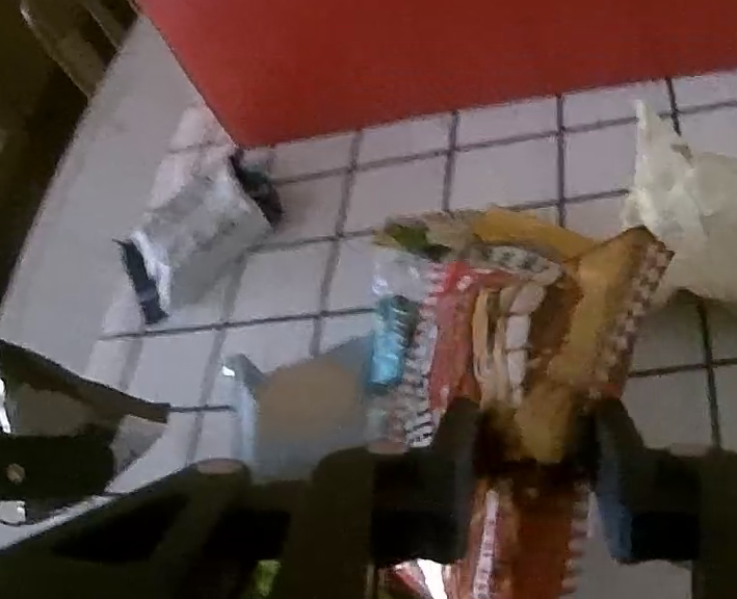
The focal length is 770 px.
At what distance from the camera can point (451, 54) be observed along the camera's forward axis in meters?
0.310

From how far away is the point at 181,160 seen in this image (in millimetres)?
411

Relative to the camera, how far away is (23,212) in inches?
83.00

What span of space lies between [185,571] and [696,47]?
0.938 feet

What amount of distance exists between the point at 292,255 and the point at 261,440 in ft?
0.365

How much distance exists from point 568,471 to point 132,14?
911mm

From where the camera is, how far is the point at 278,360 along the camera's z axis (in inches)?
11.96

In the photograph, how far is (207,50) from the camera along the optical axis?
0.333m

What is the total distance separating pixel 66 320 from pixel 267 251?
0.410 feet

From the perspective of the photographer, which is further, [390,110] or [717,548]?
[390,110]

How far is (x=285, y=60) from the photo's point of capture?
33.0cm

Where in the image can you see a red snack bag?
(523, 349)

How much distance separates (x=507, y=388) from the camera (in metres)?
0.131

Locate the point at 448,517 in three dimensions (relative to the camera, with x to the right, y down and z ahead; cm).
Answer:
(0.9, 2.7, 9.3)

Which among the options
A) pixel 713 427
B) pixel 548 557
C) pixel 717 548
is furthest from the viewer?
pixel 713 427

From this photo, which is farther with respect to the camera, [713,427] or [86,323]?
[86,323]

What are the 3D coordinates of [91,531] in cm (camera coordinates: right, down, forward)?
(-3.2, 2.6, 8.1)

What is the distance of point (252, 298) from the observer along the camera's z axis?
0.330 metres

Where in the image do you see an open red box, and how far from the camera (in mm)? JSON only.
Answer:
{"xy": [490, 18], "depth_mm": 290}
